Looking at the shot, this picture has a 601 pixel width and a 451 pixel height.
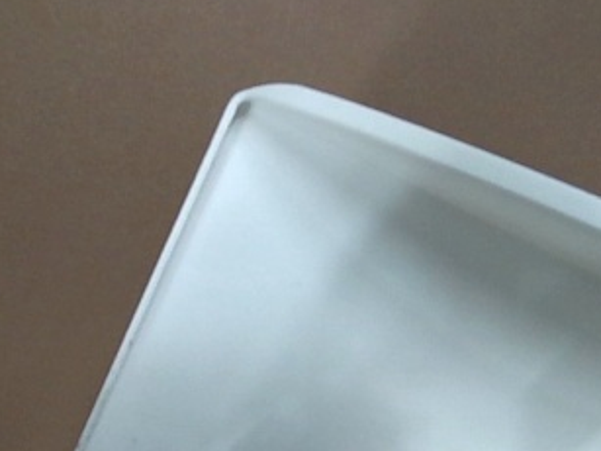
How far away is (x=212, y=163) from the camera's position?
0.16 meters

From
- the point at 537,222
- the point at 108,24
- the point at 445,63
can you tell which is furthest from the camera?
the point at 445,63

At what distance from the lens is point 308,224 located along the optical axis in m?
0.16

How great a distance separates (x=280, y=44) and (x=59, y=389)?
0.543 ft

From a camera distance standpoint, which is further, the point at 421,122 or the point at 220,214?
the point at 421,122

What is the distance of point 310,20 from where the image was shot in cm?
30.8

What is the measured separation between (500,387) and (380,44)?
17.9cm

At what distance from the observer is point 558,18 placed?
1.063 feet

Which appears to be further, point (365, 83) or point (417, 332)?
point (365, 83)

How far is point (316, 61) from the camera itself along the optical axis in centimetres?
31.0

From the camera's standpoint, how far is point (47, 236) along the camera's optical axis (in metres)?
0.30

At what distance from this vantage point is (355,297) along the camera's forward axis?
16.5cm

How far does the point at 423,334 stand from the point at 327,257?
2.8cm

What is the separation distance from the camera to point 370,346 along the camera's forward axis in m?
0.17

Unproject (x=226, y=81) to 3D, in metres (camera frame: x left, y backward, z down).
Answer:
(0.029, -0.304, -0.056)

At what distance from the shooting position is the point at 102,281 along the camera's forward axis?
303 mm

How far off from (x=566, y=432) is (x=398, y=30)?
0.620 feet

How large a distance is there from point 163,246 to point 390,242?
0.16 meters

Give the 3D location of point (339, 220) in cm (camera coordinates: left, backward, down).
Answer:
(-0.8, -16.2, -0.1)

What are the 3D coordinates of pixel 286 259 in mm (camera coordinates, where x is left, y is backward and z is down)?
(3, -161, 7)

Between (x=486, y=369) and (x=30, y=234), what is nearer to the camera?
(x=486, y=369)

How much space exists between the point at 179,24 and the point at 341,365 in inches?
7.13

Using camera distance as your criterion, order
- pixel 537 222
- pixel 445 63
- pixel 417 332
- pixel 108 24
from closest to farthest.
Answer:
pixel 537 222 < pixel 417 332 < pixel 108 24 < pixel 445 63
